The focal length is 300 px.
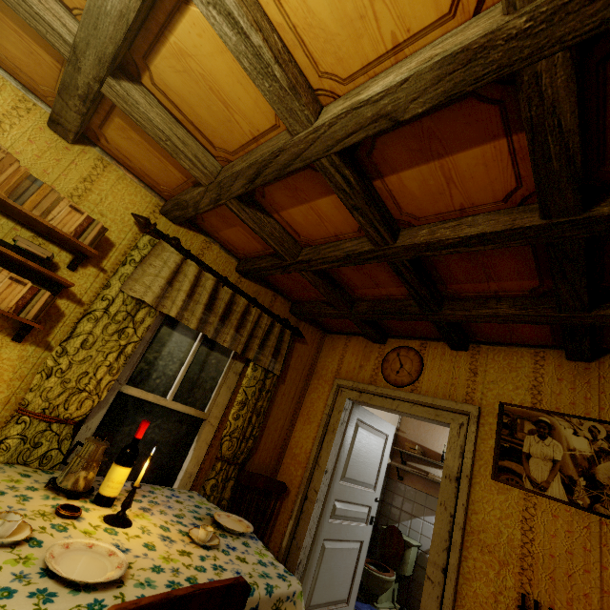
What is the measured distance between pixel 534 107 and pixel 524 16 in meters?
0.28

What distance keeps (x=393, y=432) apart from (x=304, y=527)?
1.71 metres

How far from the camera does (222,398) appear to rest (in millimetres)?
2947

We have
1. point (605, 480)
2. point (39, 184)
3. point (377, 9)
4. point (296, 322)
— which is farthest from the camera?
point (296, 322)

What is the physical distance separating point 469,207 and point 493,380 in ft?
5.68

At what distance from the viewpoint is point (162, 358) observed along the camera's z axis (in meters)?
2.62

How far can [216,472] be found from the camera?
275 centimetres

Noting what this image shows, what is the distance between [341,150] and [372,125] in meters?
0.25

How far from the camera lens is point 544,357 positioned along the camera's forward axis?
2.48m

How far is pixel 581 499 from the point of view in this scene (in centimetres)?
197

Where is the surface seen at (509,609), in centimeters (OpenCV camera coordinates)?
(129, 192, 192)

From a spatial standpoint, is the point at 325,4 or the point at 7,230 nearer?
the point at 325,4

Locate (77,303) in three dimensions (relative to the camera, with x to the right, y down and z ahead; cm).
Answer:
(-160, -1, 214)

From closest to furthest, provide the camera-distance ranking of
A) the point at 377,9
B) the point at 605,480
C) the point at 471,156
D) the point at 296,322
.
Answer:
the point at 377,9, the point at 471,156, the point at 605,480, the point at 296,322

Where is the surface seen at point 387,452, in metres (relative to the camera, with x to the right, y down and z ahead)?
(1.08, 1.93, 3.99)

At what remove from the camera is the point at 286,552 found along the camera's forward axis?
9.61 ft

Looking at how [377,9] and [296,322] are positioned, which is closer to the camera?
[377,9]

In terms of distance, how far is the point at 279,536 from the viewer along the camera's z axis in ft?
10.1

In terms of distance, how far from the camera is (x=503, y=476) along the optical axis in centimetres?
226

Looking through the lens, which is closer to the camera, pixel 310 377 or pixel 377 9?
pixel 377 9

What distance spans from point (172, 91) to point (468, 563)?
138 inches

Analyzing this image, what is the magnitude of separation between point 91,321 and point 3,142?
3.95 ft

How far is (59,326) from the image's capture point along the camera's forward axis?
207 centimetres
